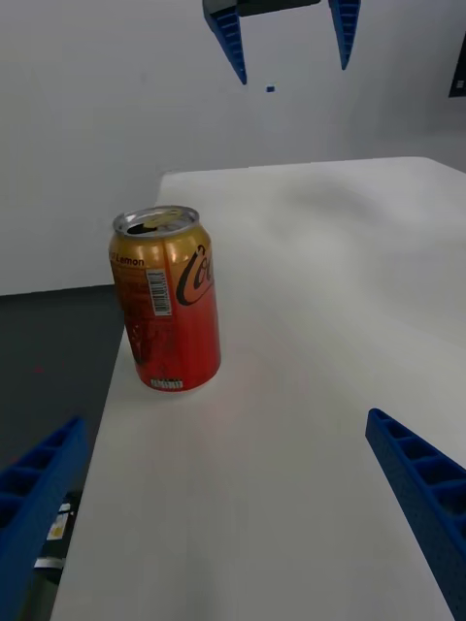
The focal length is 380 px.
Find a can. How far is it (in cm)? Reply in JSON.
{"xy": [162, 273], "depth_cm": 21.9}
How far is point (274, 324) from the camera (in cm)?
34.3
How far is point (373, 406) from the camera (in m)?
0.261
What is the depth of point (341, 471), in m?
0.219
